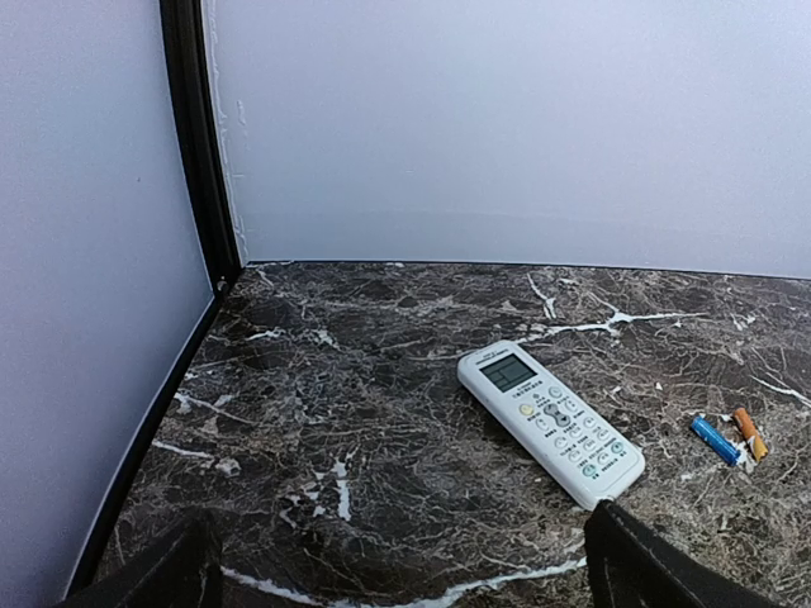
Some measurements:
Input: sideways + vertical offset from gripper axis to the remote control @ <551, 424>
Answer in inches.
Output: Right by 3 inches, down by 3 inches
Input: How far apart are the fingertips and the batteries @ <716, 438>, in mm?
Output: 253 millimetres
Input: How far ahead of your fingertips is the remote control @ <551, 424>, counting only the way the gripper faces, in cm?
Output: 12 centimetres
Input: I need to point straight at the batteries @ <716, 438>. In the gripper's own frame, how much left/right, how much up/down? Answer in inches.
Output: Right by 8 inches, down by 3 inches
